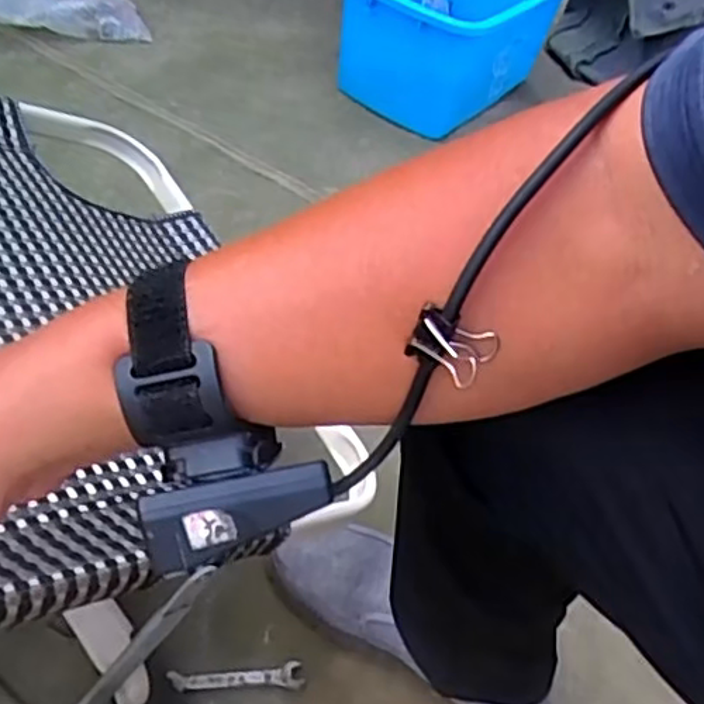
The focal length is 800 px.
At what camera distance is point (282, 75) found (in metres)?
1.281

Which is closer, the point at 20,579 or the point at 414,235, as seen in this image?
the point at 414,235

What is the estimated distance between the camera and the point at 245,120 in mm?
1160

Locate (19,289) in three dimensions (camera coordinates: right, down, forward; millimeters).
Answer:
(-258, -49, 611)

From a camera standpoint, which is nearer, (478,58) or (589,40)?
(478,58)

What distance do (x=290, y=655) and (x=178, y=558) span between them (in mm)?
439

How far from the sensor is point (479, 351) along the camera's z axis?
0.263 metres

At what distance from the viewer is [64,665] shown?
2.115ft

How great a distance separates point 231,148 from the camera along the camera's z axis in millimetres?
1125

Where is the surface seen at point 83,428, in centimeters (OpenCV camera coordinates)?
(-9.1, 2.6, 27.2)

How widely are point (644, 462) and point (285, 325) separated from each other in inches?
6.20

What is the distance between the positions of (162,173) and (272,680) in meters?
0.515

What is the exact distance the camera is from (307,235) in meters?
0.271

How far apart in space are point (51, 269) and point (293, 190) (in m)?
0.491

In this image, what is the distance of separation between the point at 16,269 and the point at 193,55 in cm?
77.1

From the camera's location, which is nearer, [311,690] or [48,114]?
[311,690]

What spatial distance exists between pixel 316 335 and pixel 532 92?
1272mm

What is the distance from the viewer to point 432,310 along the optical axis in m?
0.254

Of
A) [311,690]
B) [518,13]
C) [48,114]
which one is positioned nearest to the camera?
[311,690]

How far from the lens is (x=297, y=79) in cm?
128.7

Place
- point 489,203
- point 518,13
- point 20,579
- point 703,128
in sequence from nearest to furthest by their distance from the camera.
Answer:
point 703,128 < point 489,203 < point 20,579 < point 518,13

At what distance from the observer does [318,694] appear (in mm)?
680

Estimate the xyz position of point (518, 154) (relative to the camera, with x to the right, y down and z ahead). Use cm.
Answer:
(5.3, -6.4, 25.6)
